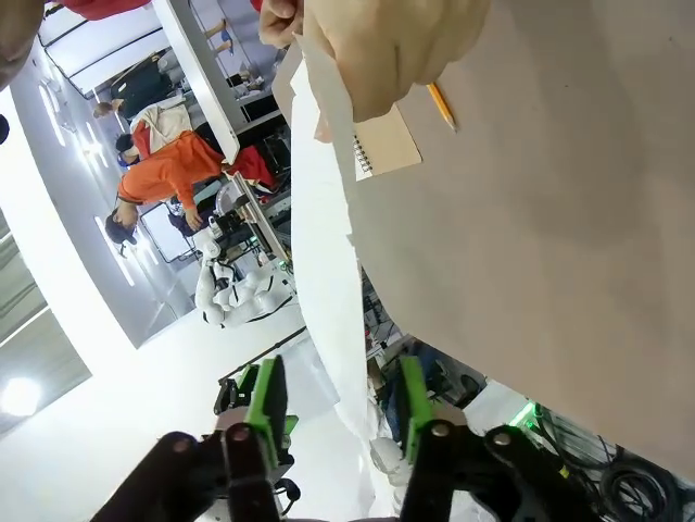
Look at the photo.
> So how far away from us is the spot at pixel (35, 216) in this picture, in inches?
119.8
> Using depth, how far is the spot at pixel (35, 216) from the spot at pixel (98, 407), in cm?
202.3
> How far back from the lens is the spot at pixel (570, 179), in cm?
25.7
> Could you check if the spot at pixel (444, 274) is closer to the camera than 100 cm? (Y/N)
Y
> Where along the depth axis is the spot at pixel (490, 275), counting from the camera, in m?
0.431
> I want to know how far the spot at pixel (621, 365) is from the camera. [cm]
29.3
